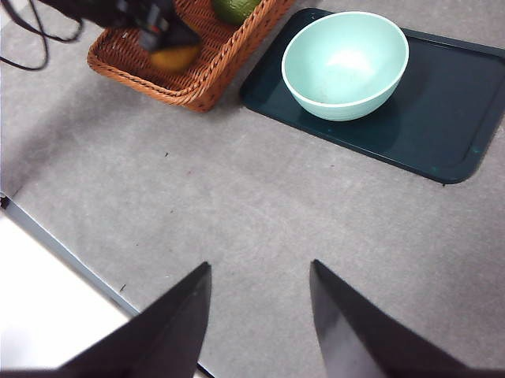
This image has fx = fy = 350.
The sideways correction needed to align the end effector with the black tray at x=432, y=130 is 0.170 metres to the right.
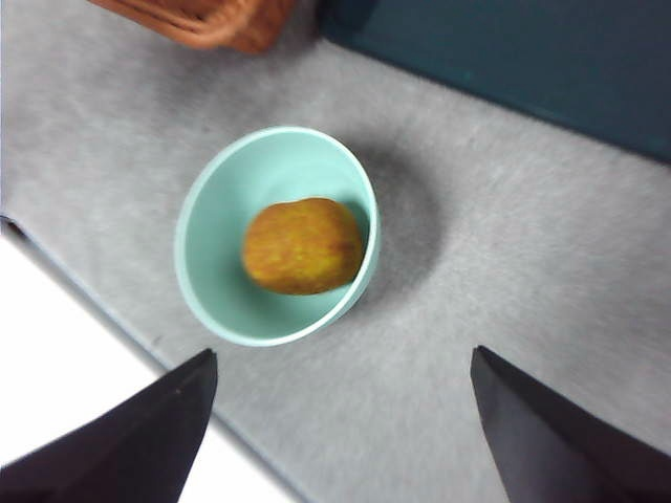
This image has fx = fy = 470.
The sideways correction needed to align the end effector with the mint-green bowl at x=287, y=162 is 0.035 metres to the left.
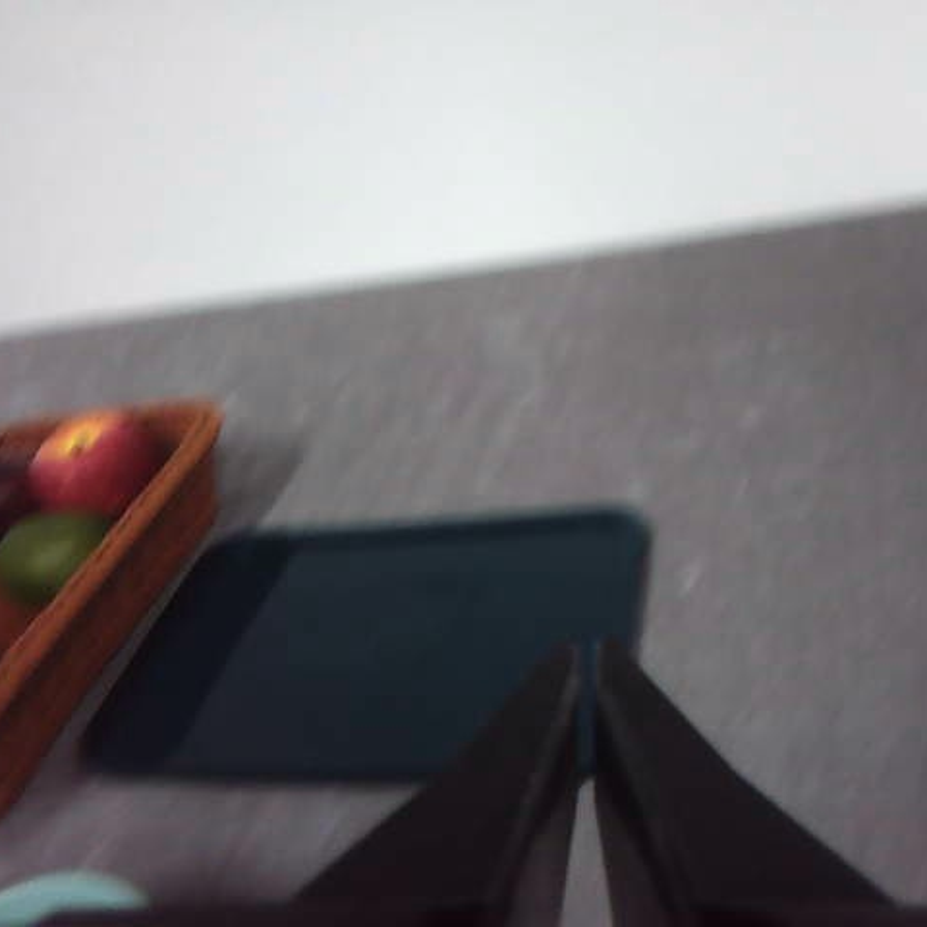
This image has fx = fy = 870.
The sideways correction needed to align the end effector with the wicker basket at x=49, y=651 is 0.252 metres to the left.
